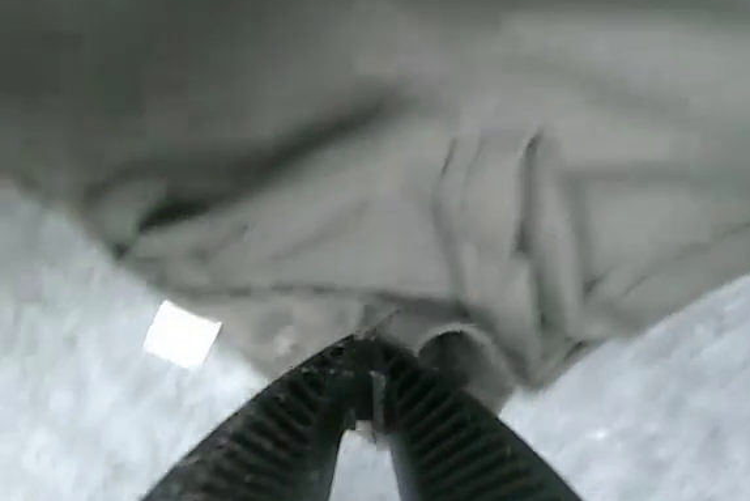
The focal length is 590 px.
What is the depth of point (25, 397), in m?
0.185
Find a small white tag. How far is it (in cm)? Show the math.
Pixel: (180, 335)
Edges: (151, 324), (209, 348)
Size in the image = √((209 − 151)² + (348 − 324)²) = 63 px
True size ≈ 1.8 cm
Distance = focal length × true size / size in the image = 590 × 1.8 / 63 = 16.9 cm
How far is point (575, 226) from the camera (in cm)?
15.4
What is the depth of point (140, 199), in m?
0.153
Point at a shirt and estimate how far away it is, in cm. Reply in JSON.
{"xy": [431, 220], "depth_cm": 15.6}
